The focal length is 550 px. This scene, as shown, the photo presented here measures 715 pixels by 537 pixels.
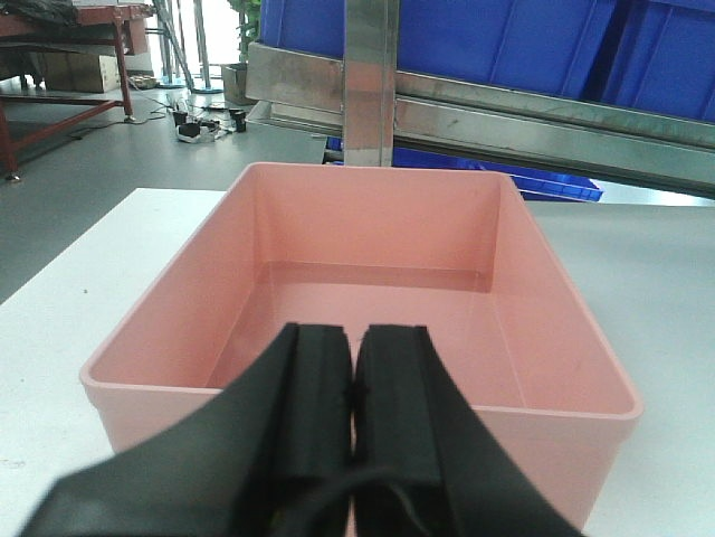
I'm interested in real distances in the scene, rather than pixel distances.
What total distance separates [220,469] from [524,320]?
36.3 cm

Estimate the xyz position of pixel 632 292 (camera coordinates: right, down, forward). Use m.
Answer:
(0.274, 0.048, 0.529)

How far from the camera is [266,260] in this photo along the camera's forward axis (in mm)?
533

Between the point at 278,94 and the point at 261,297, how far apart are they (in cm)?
34.8

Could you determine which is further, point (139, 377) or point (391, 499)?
point (139, 377)

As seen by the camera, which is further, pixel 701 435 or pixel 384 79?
pixel 384 79

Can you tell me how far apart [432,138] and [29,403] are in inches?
21.38

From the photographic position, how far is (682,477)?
335mm

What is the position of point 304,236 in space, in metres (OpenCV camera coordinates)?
(-0.039, -0.006, 0.533)

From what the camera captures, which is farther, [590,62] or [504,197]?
[590,62]

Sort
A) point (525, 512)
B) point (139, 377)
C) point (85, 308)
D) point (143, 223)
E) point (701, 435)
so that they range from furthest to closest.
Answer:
point (143, 223) > point (85, 308) > point (701, 435) > point (139, 377) > point (525, 512)

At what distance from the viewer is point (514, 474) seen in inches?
2.73

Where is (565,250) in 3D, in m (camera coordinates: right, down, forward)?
(0.242, 0.008, 0.607)

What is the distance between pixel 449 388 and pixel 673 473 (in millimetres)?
330

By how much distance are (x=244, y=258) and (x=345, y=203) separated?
0.111 meters

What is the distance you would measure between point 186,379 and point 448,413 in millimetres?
295

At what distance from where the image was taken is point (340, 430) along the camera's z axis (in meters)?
0.083

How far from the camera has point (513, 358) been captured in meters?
0.402

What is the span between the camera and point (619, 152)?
72.5 centimetres

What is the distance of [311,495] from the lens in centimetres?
7.3

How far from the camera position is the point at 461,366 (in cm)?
40.9

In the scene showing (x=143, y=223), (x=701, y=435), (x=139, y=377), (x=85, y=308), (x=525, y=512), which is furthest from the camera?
(x=143, y=223)

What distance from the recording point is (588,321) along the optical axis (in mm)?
293
